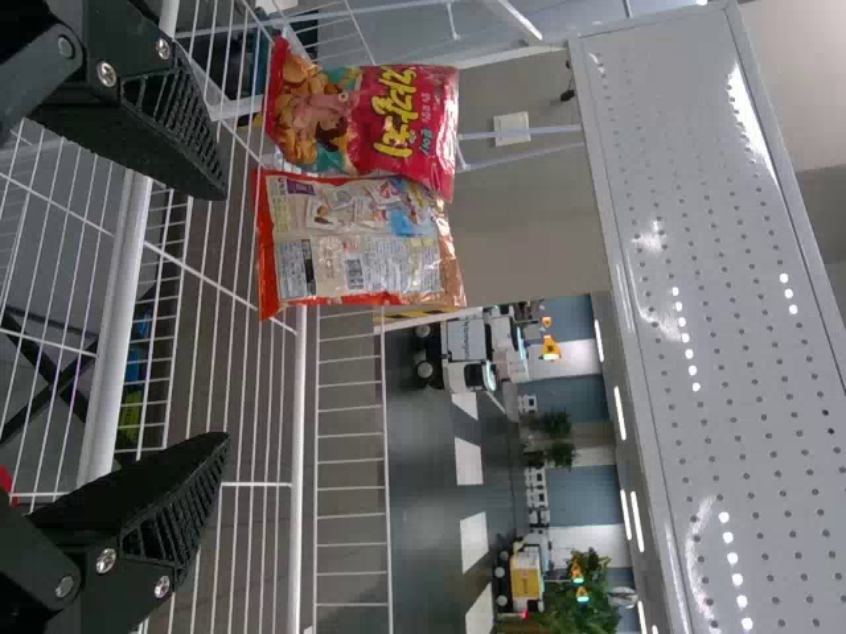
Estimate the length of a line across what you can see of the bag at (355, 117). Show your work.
True span ≈ 21.6 cm
Endpoints: (266, 102), (455, 134)
Apparent span = sqrt((455 - 266)^2 + (134 - 102)^2) = 192 px
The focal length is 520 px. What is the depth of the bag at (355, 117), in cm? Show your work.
Distance from the camera = focal length * true span / apparent span = 520 * 21.6 / 192 = 58.5 cm
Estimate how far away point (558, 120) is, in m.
1.747
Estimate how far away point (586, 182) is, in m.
1.657
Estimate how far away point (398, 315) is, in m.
2.513
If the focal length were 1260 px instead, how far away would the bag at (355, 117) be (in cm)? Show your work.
Distance from the camera = focal length * true span / apparent span = 1260 * 21.6 / 192 = 141.8 cm
